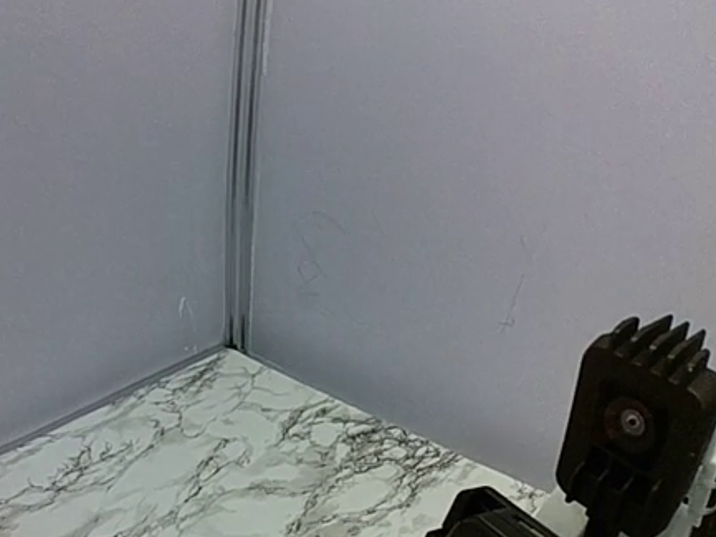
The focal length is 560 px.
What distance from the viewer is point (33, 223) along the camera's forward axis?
59.7cm

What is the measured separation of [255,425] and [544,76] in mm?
564

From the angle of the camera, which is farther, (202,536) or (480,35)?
(480,35)

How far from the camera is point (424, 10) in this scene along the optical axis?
0.654 meters

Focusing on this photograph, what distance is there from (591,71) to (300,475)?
1.876 feet

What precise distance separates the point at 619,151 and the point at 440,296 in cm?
29.8

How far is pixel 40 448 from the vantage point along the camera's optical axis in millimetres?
597

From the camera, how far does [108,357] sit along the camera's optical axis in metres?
0.737

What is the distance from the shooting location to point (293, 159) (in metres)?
0.818

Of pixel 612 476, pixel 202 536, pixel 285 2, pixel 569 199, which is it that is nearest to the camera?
pixel 612 476

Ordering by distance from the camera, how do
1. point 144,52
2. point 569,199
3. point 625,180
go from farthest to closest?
point 144,52
point 569,199
point 625,180

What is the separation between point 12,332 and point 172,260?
27.0cm

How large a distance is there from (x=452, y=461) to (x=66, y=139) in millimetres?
628

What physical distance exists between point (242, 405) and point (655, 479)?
68.8 centimetres

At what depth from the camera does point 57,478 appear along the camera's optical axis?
554 millimetres

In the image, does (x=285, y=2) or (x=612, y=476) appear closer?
(x=612, y=476)

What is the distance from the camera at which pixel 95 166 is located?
651 mm

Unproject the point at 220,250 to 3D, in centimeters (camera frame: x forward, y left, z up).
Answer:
(88.2, 22.0, 3.1)

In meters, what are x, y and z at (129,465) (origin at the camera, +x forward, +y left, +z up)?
(0.601, 0.274, -0.232)

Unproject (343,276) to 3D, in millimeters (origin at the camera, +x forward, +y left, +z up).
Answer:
(815, 22, -12)

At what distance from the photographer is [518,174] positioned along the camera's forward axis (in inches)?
25.14

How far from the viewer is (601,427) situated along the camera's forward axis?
12.6cm

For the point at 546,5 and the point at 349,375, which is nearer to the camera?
the point at 546,5
